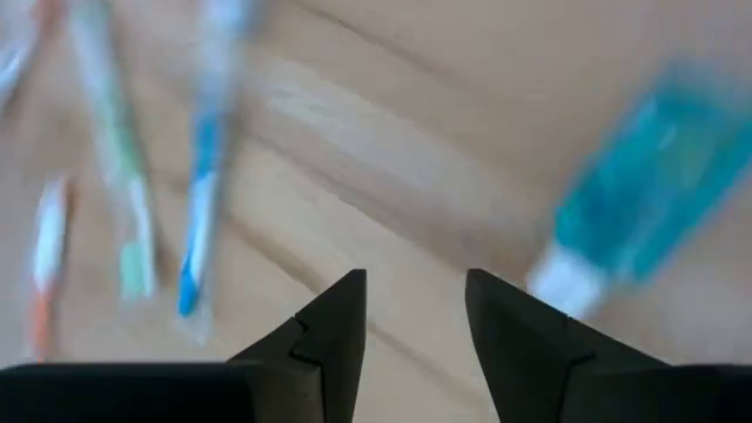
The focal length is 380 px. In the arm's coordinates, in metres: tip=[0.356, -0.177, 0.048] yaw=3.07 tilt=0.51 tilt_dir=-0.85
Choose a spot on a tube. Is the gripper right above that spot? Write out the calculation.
Tube: pixel (640, 206)
Spot straight below the gripper: (452, 260)
Error right in the picture ≈ 0.069 m
Error up in the picture ≈ 0.022 m
Picture right, in the arm's axes = (cos(yaw), sin(yaw)) = (cos(3.07), sin(3.07)) = (-0.997, 0.072)
Picture up, in the arm's axes = (-sin(yaw), cos(yaw)) = (-0.072, -0.997)
Move = error right * picture right + error up * picture up = 0.069 * (-0.997, 0.072) + 0.022 * (-0.072, -0.997) = (-0.070, -0.017) m
New position = tip + move = (0.356, -0.177) + (-0.070, -0.017) = (0.286, -0.194) m
Length of the move = sqrt((-0.070)^2 + (-0.017)^2) = 0.072 m
Lined up (within 0.02 m)? 0.072 >= 0.02, so no
